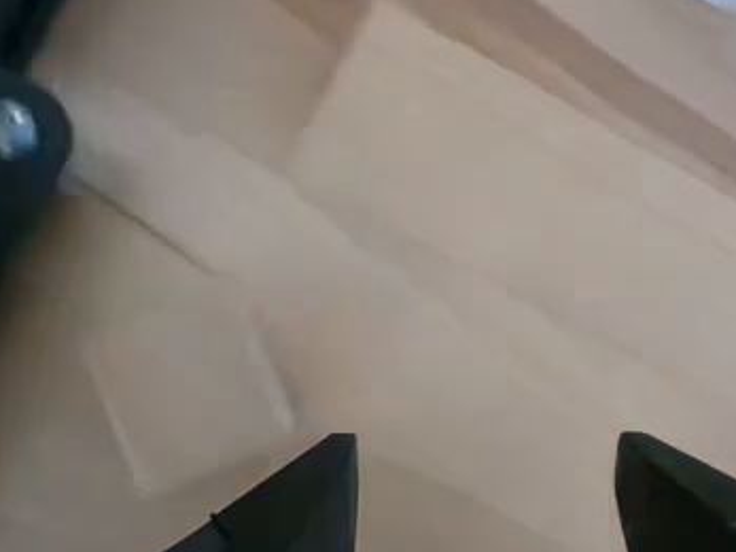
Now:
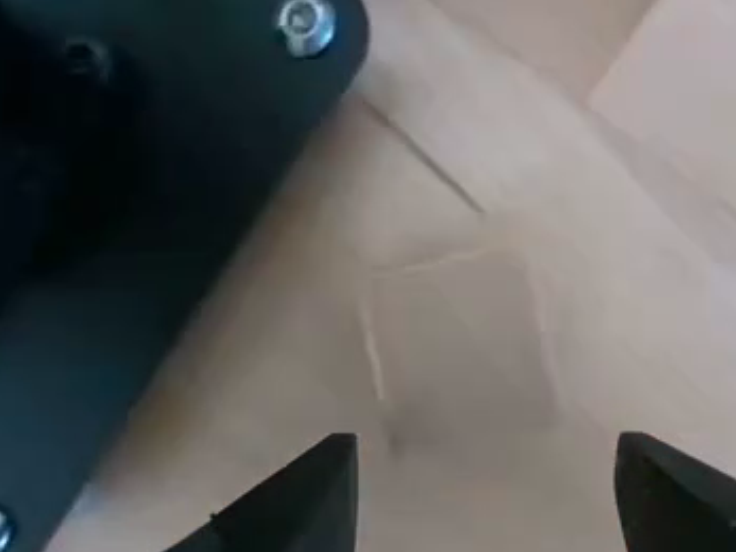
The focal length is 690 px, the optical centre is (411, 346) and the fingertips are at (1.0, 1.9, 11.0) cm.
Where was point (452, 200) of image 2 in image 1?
[180, 264]
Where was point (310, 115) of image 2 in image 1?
[27, 205]
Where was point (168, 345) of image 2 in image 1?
out of view
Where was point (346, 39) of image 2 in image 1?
[50, 136]
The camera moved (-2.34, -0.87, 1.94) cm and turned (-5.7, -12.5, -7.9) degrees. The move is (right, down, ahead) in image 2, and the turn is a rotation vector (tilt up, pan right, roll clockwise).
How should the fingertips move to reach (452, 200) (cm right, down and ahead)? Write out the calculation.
In image 1: (180, 264)
Lens distortion: small
With the camera's turn undone = (180, 264) rotated by (5.7, 12.5, 7.9) degrees = (353, 178)
Disparity in x = 353 - 452 = -99 px
Pixels from centre = 353 - 411 = -58 px
Depth = (focal length × move right - pixels from centre × move ahead) / disparity = (690 × (-2.34) - (-58) × 1.94) / (-99) = (-1614.6 - (-112.52)) / (-99) = -1502.08 / (-99) = 15.2 cm
Right of the camera = (x - centre x) × depth / focal length = (452 - 411) × 15.2 / 690 = 0.9 cm
Down from the camera = (y - centre y) × depth / focal length = (200 - 346) × 15.2 / 690 = -3.2 cm
Offset = (right, down, depth) - fingertips = (0.9, -3.2, 15.2) - (1.0, 1.9, 11.0) = (-0.1, -5.1, 4.2) cm
Between the fingers? no
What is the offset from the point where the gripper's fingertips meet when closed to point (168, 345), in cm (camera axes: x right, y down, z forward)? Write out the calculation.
In image 1: out of view, so can't triangulate
Depth by eye ≈ 12.8 cm
Right of the camera = (x - centre x) × depth / focal length = (168 - 411) × 12.8 / 690 = -4.5 cm
Down from the camera = (y - centre y) × depth / focal length = (345 - 346) × 12.8 / 690 = 0.0 cm
Offset = (right, down, depth) - fingertips = (-4.5, 0.0, 12.8) - (1.0, 1.9, 11.0) = (-5.5, -1.9, 1.8) cm
Between the fingers? no
